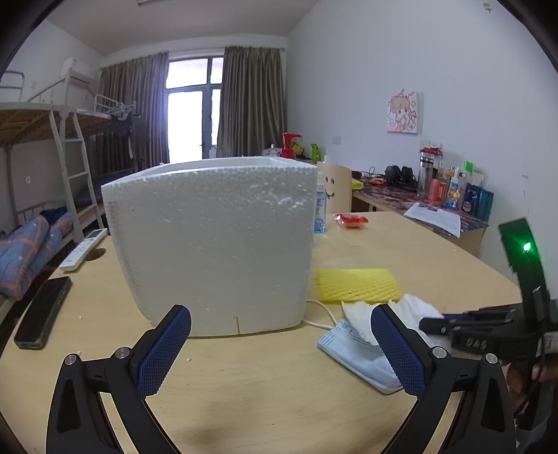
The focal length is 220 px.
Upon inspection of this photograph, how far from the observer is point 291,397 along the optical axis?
0.448ft

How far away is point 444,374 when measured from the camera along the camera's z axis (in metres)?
0.045

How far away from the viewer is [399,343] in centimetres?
7.1

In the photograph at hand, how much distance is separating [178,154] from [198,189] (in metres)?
3.723

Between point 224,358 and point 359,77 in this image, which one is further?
point 359,77

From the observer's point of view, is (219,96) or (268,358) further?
(219,96)

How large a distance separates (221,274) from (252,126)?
11.665ft

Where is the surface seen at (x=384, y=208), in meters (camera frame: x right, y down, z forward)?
(0.394, -0.072, 0.747)

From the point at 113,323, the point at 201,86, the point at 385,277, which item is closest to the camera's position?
the point at 113,323

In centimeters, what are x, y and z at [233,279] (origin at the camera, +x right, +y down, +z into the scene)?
(-3.7, 4.3, 17.3)

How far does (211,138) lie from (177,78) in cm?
133.7

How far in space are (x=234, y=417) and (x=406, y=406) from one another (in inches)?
5.68

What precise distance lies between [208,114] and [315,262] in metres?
3.653

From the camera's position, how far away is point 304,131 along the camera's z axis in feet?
9.105

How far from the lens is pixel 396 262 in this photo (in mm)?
346

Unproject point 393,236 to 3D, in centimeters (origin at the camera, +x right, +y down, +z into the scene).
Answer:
(26.5, 1.9, 45.3)

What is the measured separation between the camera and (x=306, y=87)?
249.5 centimetres

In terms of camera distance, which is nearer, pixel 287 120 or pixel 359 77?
pixel 359 77

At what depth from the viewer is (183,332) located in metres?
0.088

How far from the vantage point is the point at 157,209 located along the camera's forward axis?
0.140 metres

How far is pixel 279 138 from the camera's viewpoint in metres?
3.447

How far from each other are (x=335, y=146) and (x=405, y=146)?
949 mm

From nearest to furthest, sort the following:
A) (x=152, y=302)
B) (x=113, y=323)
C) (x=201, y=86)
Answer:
(x=152, y=302) < (x=113, y=323) < (x=201, y=86)
